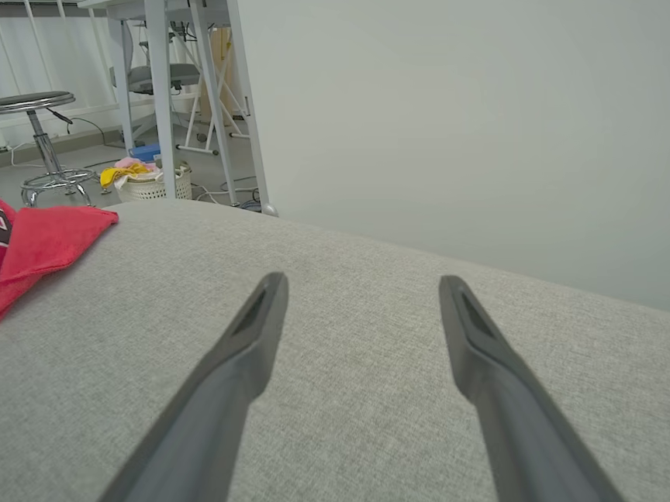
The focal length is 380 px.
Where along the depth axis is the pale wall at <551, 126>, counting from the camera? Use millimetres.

429 millimetres

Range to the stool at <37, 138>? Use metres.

1.562 metres

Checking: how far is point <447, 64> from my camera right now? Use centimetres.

47.1 centimetres

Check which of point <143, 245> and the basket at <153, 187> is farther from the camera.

the basket at <153, 187>

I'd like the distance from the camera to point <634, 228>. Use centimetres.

41.9 centimetres

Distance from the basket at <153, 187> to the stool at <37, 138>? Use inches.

23.7 inches

